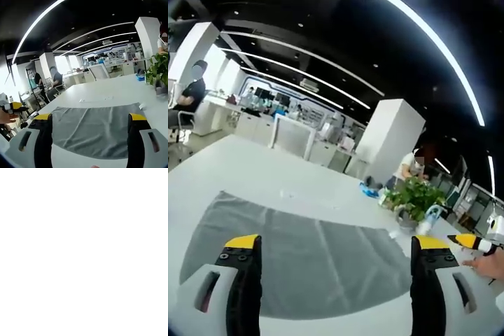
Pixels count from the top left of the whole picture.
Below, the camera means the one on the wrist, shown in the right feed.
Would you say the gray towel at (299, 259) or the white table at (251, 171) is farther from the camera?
The white table.
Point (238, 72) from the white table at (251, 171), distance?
Approx. 657cm.
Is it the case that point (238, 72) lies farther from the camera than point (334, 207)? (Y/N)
Y.
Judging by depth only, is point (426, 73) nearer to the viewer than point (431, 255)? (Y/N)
N.
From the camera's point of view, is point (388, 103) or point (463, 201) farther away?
Point (463, 201).
